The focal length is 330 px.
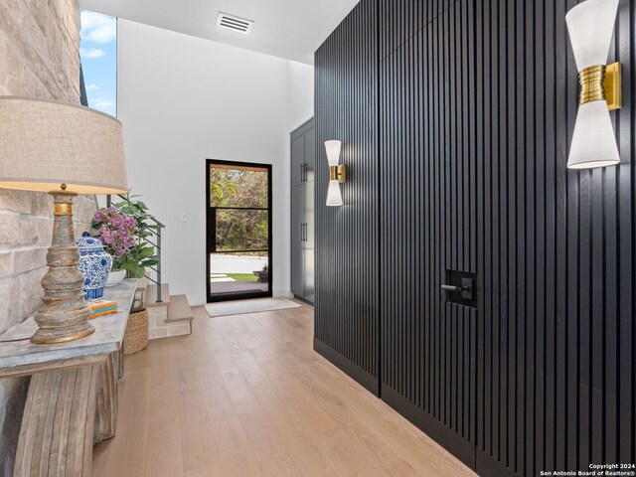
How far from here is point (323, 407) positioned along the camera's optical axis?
2.20 metres

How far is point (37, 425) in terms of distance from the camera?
4.01 feet

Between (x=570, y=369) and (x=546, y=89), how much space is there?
1.06 m

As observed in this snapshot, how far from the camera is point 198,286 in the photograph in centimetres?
525

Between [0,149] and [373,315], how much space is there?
6.97 feet

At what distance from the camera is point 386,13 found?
227 cm

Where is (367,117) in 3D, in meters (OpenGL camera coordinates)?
(0.37, 0.90, -2.47)

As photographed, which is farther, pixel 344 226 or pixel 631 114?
pixel 344 226

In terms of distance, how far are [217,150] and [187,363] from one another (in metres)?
3.55

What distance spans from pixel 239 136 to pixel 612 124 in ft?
17.0

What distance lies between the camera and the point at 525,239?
4.52 feet

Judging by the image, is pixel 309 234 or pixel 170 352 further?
pixel 309 234

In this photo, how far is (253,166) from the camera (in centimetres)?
570

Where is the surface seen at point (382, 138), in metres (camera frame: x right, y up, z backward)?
(0.45, 0.70, -2.33)

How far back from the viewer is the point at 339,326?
287 cm

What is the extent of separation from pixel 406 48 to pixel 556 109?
1.13m

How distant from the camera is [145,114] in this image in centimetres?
490

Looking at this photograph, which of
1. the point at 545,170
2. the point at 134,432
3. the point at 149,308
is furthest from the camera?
the point at 149,308

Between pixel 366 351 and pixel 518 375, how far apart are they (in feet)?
4.01

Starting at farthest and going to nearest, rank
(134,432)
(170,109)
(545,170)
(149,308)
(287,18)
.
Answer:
1. (170,109)
2. (149,308)
3. (287,18)
4. (134,432)
5. (545,170)

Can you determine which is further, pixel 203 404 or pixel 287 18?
pixel 287 18

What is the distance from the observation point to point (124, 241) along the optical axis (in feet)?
8.43

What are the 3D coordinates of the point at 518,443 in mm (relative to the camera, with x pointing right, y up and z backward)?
(849, -870, -1410)
